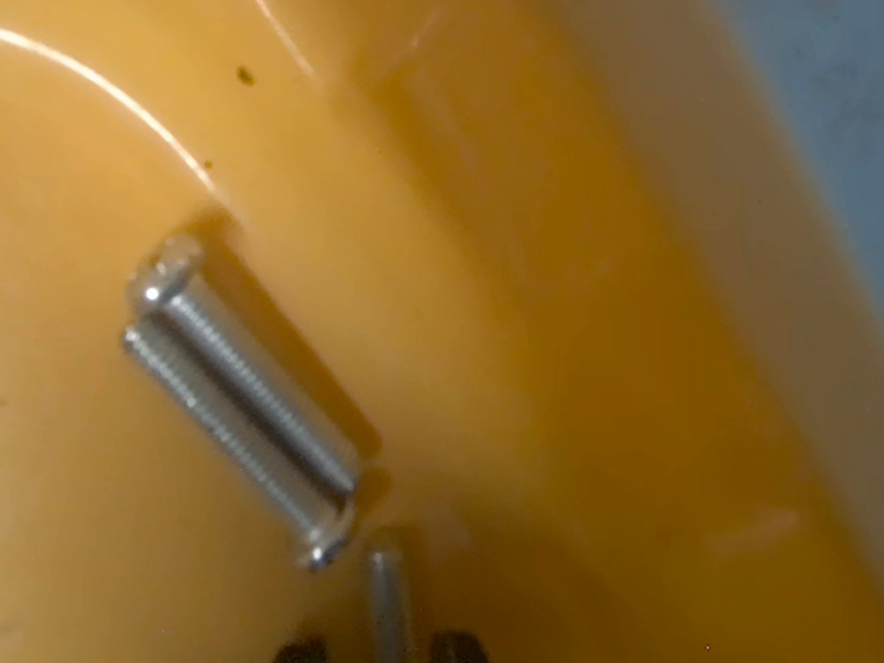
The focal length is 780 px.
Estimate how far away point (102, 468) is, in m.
0.086
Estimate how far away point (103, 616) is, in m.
0.088
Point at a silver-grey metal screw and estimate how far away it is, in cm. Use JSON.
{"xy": [321, 520], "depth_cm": 9.1}
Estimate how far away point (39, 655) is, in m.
0.087
